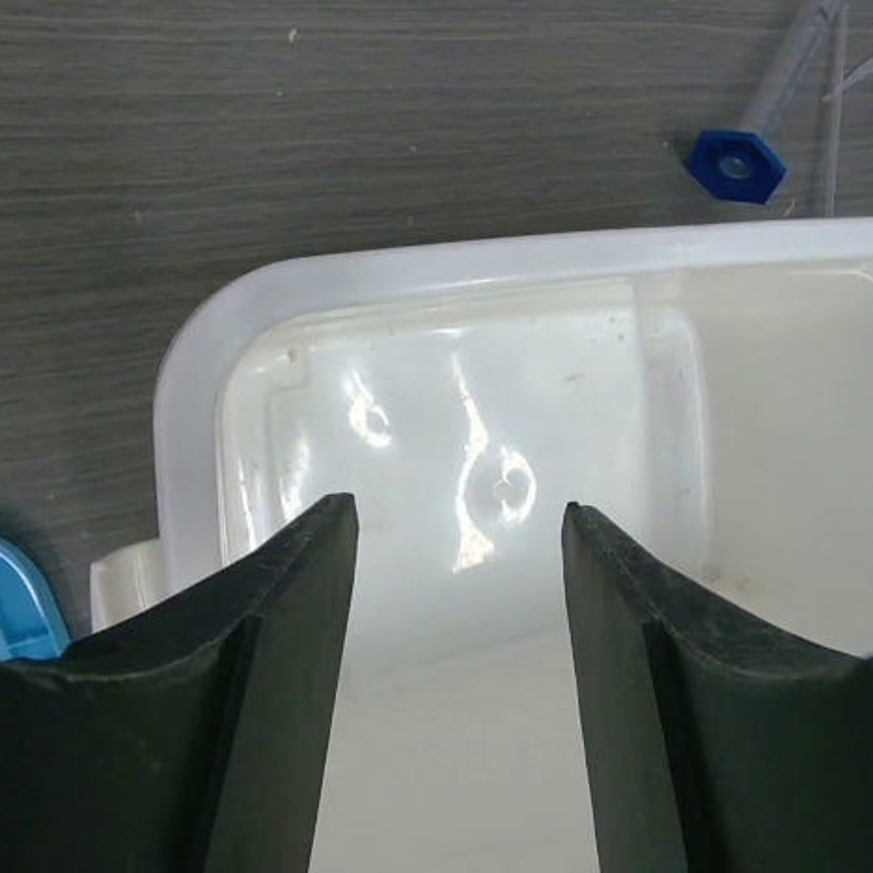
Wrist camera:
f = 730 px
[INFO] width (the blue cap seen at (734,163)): 0.056 m
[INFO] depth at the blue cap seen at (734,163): 0.413 m
